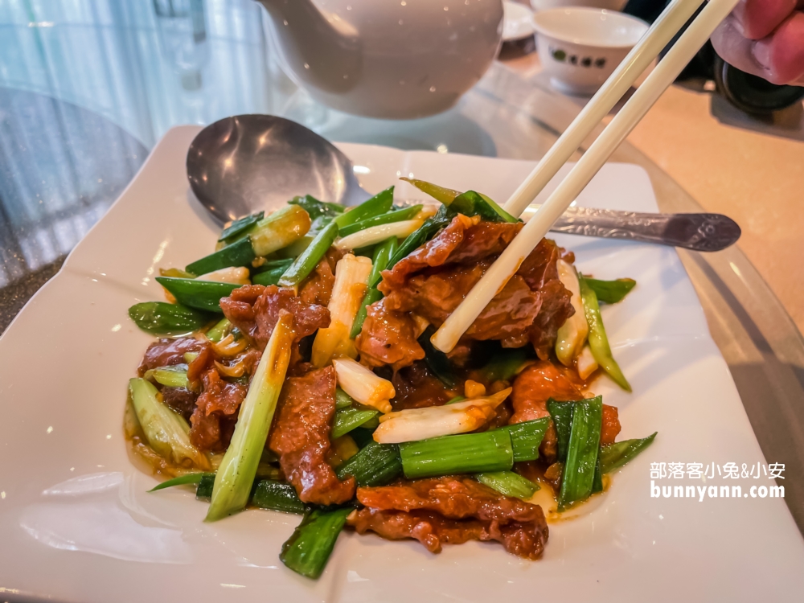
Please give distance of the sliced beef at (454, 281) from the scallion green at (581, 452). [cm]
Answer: 6.9 centimeters
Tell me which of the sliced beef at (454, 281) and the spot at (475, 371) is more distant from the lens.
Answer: the spot at (475, 371)
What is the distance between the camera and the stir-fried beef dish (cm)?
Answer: 21.7 centimeters
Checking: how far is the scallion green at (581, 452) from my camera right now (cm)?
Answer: 21.0 centimeters
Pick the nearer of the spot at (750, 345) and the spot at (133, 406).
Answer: the spot at (133, 406)
